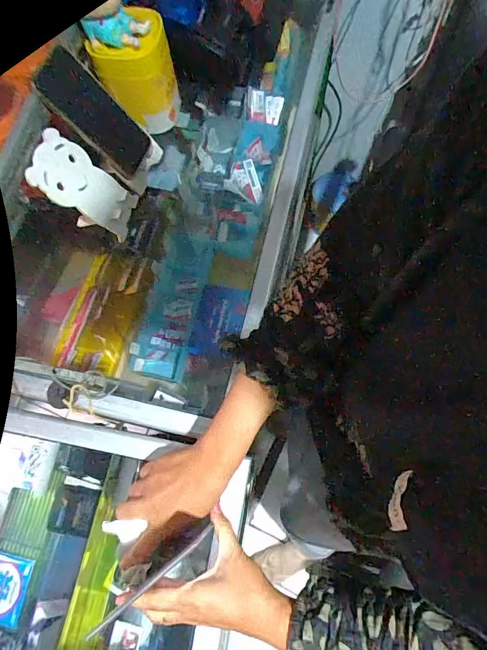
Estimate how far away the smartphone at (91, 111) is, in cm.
52.9
